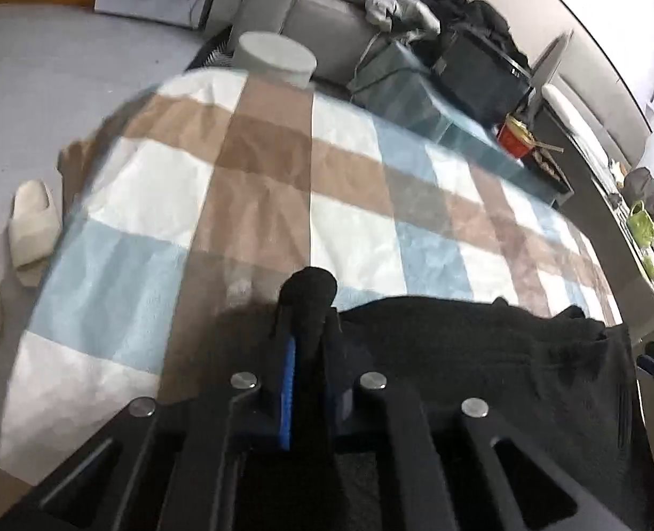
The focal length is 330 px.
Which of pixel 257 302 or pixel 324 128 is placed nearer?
pixel 257 302

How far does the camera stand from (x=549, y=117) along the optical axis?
2075 mm

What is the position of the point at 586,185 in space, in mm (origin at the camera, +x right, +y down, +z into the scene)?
(1857, -501, 1768)

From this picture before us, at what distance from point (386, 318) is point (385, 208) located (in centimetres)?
10.2

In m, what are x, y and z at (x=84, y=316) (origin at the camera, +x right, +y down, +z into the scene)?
(-0.115, 0.028, 0.126)

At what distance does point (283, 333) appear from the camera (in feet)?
0.353

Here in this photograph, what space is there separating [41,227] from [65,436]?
0.647 meters

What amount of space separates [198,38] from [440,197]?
167.2cm

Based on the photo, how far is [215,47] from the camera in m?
1.308

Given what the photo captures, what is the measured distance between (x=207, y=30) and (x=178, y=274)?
1.782 metres

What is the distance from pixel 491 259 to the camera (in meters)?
0.297

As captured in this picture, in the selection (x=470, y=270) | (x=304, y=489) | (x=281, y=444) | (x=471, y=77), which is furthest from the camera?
(x=471, y=77)

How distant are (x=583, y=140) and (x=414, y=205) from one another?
2.693 meters

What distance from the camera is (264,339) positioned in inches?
6.56

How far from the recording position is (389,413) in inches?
2.81

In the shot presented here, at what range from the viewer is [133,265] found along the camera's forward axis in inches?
5.97

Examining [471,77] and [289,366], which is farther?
[471,77]

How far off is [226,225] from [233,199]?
0.073 ft

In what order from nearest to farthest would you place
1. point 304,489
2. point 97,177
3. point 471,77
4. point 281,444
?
point 281,444
point 304,489
point 97,177
point 471,77

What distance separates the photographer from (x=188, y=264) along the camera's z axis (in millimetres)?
168

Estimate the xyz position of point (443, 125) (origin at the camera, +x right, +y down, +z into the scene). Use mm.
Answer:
(328, -377, 816)

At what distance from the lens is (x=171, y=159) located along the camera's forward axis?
0.198 m

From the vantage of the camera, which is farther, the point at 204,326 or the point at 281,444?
the point at 204,326
